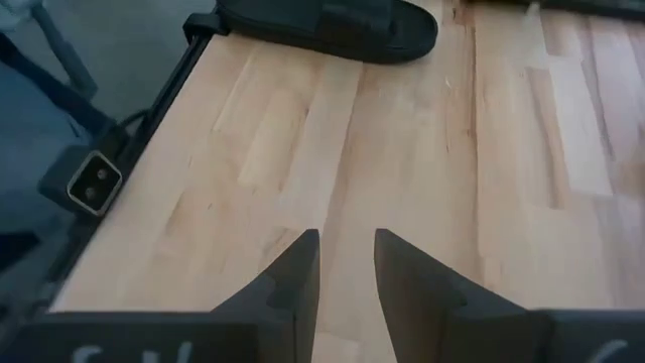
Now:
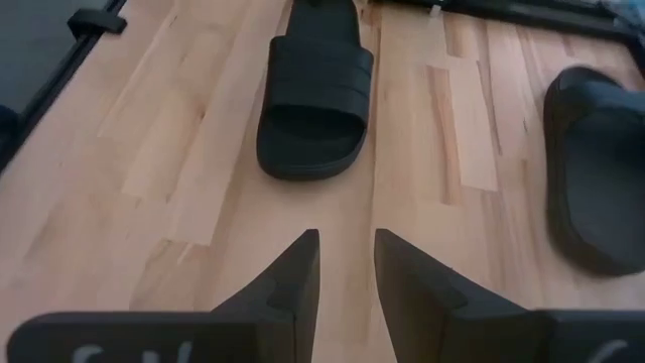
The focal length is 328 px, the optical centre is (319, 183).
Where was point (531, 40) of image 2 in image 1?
[642, 37]
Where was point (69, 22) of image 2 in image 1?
[184, 26]
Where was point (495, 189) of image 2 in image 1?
[609, 194]
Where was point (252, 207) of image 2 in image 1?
[359, 201]
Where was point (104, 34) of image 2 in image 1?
[214, 36]
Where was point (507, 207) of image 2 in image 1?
[624, 215]
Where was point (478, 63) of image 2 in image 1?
[582, 62]
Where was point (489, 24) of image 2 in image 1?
[592, 21]
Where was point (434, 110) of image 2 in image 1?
[536, 111]
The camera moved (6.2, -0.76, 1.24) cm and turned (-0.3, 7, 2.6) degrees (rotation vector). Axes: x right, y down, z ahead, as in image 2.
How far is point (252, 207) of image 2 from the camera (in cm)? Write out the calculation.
Same point in image 1: (359, 201)
Lens distortion: small
With the camera's turn undone = (359, 201) rotated by (0.3, -7, -2.6) degrees = (319, 198)
Parallax in x = 319 - 252 = 67 px
Pixels from centre = 319 - 319 = 0 px
Depth = (focal length * move right - pixels from centre * move ahead) / parallax = (328 * 6.2 - 0 * 1.24) / 67 = (2033.6 - 0) / 67 = 2033.6 / 67 = 30.4 cm
